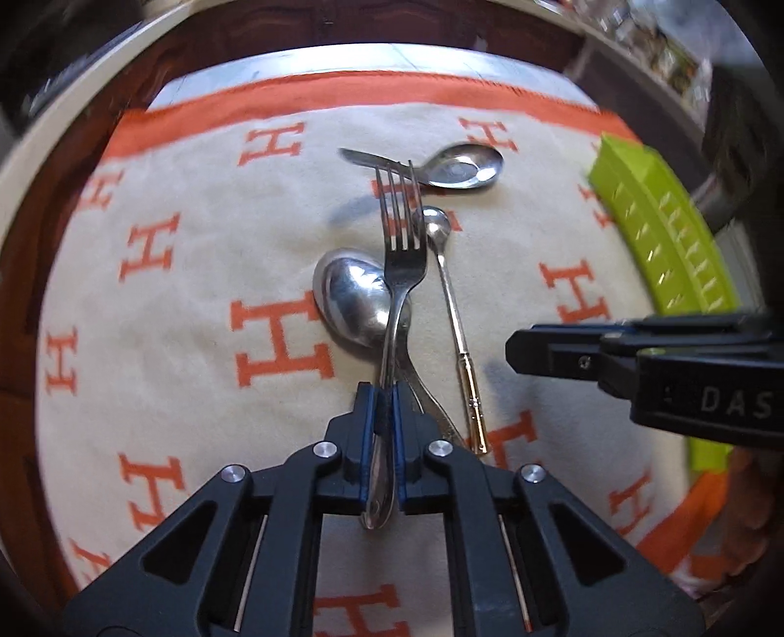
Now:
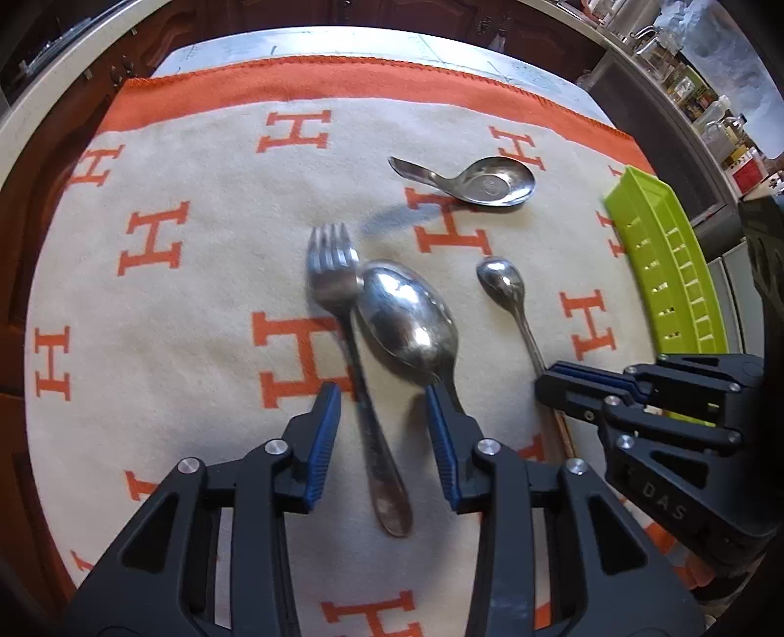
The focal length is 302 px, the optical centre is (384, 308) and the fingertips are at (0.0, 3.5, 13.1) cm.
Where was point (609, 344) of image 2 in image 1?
[602, 313]
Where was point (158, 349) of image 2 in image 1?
[151, 341]
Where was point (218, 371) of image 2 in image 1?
[201, 356]
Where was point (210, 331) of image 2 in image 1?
[195, 322]
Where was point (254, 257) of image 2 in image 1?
[234, 254]
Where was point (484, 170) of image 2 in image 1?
[450, 156]
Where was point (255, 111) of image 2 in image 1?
[237, 130]
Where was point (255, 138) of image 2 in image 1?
[236, 154]
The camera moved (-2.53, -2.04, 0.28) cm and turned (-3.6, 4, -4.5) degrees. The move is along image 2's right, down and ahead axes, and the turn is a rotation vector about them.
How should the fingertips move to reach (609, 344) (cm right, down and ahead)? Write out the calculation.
Match in image 1: (602, 313)
Lens distortion: too large to triangulate
Estimated depth ≈ 16.4 cm
Right of the camera ≈ 15.5 cm
Down from the camera ≈ 2.5 cm
Offset = (right, down, depth) − fingertips = (15.5, 2.5, 16.4) − (0.0, 3.5, 13.1) = (15.5, -1.0, 3.3) cm
Would closing now pinch that exact spot? no
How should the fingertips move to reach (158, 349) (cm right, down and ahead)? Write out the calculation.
Match in image 1: (151, 341)
Lens distortion: too large to triangulate
Estimated depth ≈ 11.6 cm
Right of the camera ≈ -11.1 cm
Down from the camera ≈ 2.0 cm
Offset = (right, down, depth) − fingertips = (-11.1, 2.0, 11.6) − (0.0, 3.5, 13.1) = (-11.1, -1.5, -1.5) cm
Would closing now pinch that exact spot? no
